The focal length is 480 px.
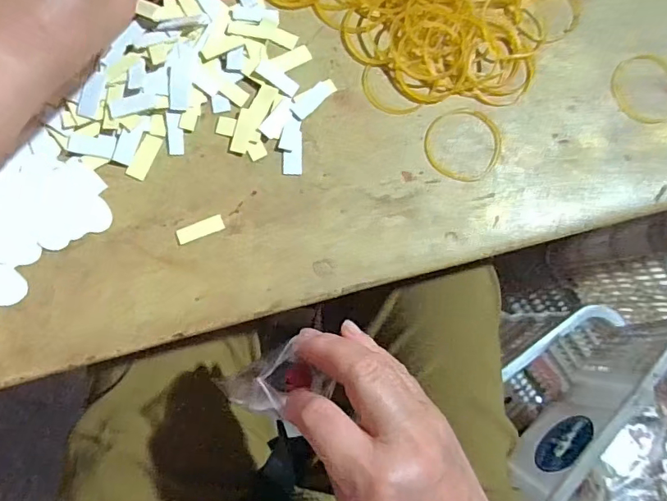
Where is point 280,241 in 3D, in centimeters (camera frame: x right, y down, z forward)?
(-3.3, -0.5, 29.4)

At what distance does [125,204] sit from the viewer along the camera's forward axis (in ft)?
0.93

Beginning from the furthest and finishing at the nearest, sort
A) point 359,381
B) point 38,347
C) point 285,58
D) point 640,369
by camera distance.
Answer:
point 640,369
point 285,58
point 38,347
point 359,381

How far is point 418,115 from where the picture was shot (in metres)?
0.32

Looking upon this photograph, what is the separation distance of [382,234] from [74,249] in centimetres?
18.7

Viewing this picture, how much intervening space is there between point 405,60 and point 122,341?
0.820ft

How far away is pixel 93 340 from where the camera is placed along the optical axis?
27.0 centimetres

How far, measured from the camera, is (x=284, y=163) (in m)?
0.30

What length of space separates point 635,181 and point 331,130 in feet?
0.65

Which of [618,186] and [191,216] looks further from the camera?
[618,186]

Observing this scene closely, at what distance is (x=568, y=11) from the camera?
0.34m

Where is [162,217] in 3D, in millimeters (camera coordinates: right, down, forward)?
(-105, -20, 285)

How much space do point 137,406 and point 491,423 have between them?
287 mm

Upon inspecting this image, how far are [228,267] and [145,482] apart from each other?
19.9 cm

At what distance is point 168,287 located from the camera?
10.99 inches

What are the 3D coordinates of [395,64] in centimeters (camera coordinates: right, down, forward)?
(4.0, -12.2, 31.7)

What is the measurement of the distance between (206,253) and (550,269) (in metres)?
0.96

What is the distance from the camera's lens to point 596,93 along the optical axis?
0.33 meters

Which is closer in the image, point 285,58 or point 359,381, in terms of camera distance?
point 359,381

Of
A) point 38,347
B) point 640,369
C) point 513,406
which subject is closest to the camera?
point 38,347

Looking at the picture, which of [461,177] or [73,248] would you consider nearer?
[73,248]

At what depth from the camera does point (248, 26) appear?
11.99 inches

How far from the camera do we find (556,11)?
0.34m
